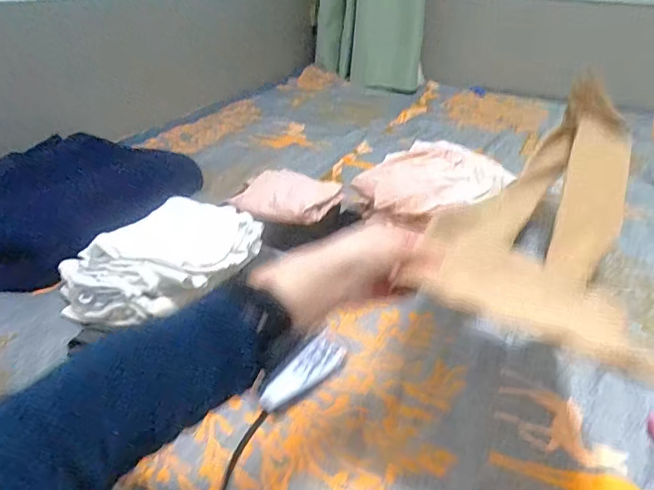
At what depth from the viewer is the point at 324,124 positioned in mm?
1541

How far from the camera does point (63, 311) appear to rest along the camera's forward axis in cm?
72.0

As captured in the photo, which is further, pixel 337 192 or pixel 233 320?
pixel 337 192

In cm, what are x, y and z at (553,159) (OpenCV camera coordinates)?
(44.6, -16.8, 96.0)

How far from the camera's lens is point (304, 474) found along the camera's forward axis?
55.1 cm

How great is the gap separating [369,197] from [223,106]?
0.81 meters

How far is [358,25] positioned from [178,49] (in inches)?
26.37

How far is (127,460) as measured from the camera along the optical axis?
27.8 cm

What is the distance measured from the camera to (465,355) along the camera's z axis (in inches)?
28.31

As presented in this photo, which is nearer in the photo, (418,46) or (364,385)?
(364,385)

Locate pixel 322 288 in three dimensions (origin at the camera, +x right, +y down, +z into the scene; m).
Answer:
(-0.004, 0.033, 0.360)

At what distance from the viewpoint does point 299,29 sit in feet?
6.58

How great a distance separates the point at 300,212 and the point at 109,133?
95.2 cm

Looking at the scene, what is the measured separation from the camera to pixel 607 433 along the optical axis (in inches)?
24.26

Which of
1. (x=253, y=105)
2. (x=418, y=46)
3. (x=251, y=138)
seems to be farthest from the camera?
(x=418, y=46)

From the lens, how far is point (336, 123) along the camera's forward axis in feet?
5.06

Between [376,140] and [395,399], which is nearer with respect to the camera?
[395,399]

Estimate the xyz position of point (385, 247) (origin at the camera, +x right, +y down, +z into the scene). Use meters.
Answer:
(0.047, 0.002, 0.392)

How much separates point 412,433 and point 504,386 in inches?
6.25

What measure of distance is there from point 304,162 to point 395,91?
2.472 ft

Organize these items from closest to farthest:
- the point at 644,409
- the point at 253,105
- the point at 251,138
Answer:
the point at 644,409
the point at 251,138
the point at 253,105

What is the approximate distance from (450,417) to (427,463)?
7.8cm

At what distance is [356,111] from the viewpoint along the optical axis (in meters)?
1.64
